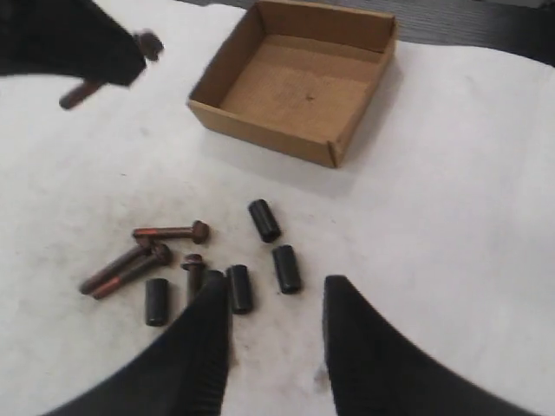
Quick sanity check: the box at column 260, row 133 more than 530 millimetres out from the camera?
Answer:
no
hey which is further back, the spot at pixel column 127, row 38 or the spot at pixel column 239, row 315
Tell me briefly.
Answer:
The spot at pixel column 239, row 315 is more distant.
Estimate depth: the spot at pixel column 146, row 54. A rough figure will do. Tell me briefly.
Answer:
It's about 244 millimetres away.
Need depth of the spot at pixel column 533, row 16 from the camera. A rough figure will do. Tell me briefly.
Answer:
About 414 millimetres from the camera.
